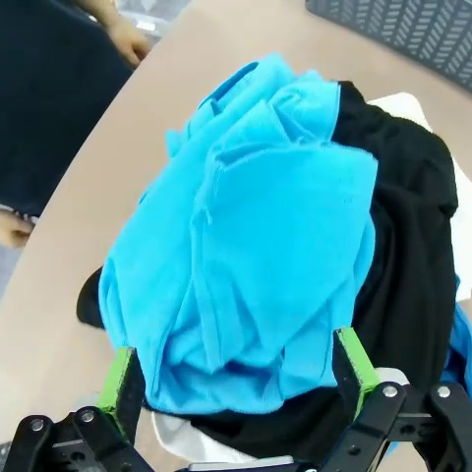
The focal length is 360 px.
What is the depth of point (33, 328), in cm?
35.5
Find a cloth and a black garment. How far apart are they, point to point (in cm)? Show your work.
Cloth: pixel (229, 297), depth ~ 17.8 cm
Black garment: pixel (26, 74), depth ~ 37.3 cm
Difference in the image plane ~ 37.1 cm
Depth difference = 37.3 - 17.8 = 19.5 cm
Straight-line distance = sqrt(difference in the image plane**2 + depth difference**2) = sqrt(37.1**2 + 19.5**2) = 41.9 cm
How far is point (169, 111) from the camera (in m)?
0.38
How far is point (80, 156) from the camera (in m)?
0.38
